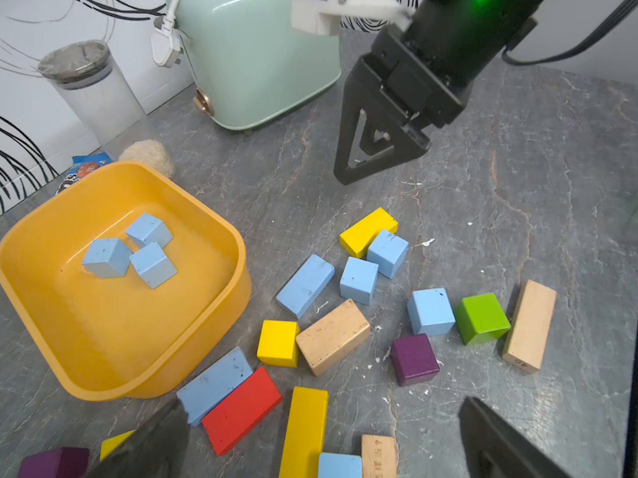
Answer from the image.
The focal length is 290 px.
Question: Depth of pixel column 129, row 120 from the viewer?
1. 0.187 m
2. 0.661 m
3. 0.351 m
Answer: 3

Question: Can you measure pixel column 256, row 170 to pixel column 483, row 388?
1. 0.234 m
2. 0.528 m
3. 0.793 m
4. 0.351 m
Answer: 4

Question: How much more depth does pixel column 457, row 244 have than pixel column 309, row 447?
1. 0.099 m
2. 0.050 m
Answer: 1

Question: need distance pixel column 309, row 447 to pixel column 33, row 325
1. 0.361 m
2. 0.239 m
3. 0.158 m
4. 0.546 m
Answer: 2

